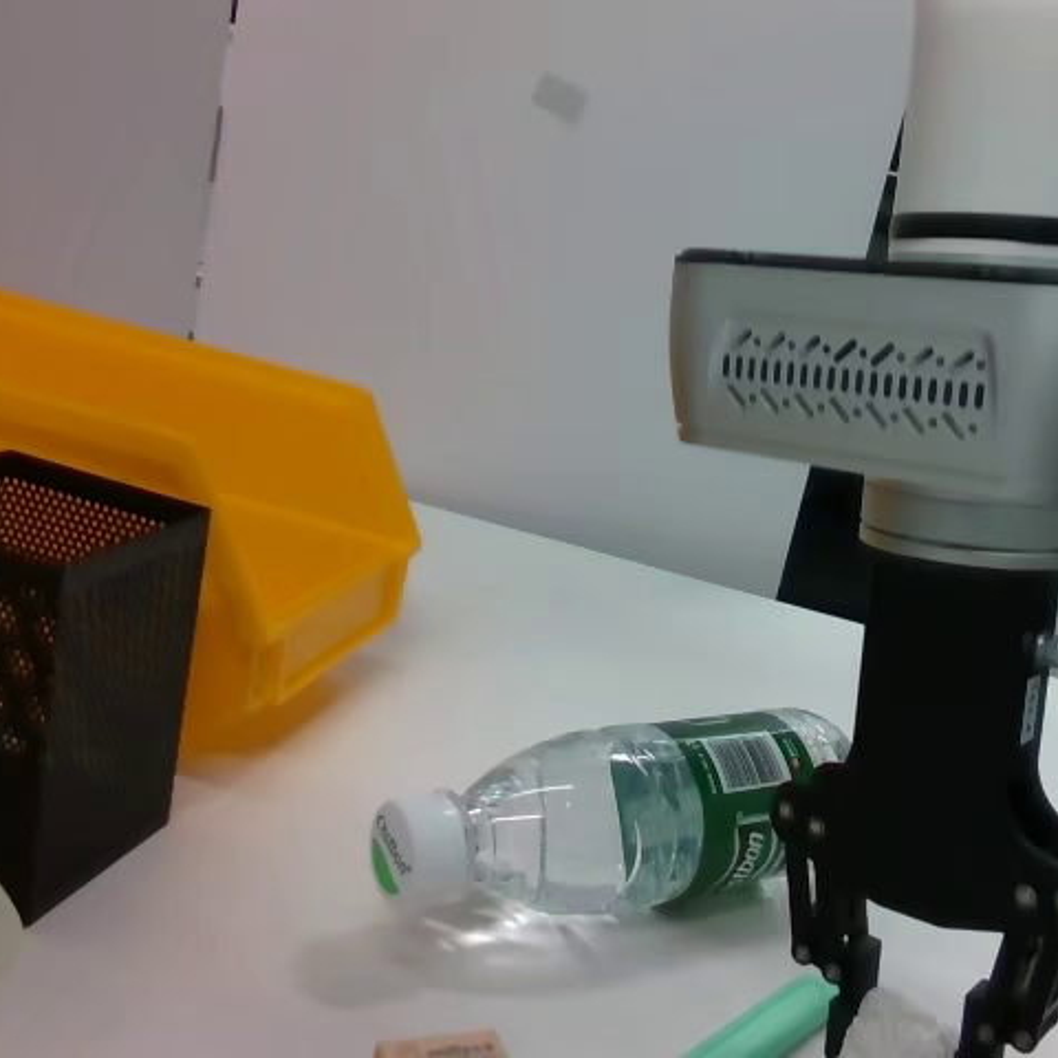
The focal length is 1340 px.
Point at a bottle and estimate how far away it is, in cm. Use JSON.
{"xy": [638, 814], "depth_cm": 42.1}
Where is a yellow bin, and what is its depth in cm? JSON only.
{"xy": [281, 450], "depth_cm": 57.1}
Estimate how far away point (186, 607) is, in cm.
41.0
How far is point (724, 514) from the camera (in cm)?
85.3
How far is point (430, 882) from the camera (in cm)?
38.6
